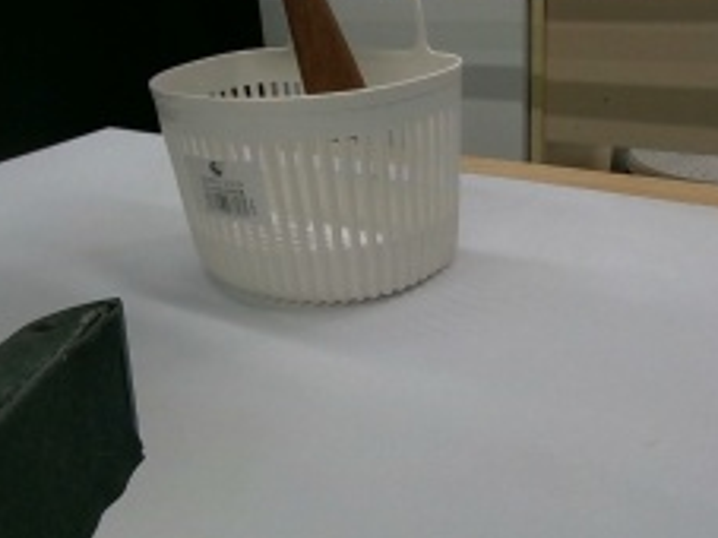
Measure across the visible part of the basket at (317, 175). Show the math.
Physical size: about 13.8 cm
Opposite edges: (176, 169), (459, 90)
Size in the image = sqrt((459 - 176)^2 + (169 - 90)^2) = 294 px
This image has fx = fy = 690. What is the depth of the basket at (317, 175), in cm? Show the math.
Distance from the camera = focal length * physical size / size in the image = 690 * 13.8 / 294 = 32.4 cm
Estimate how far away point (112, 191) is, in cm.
52.0
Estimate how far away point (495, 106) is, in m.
1.56
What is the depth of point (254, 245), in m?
0.32
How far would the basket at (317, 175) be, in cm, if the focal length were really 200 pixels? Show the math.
Distance from the camera = focal length * physical size / size in the image = 200 * 13.8 / 294 = 9.4 cm
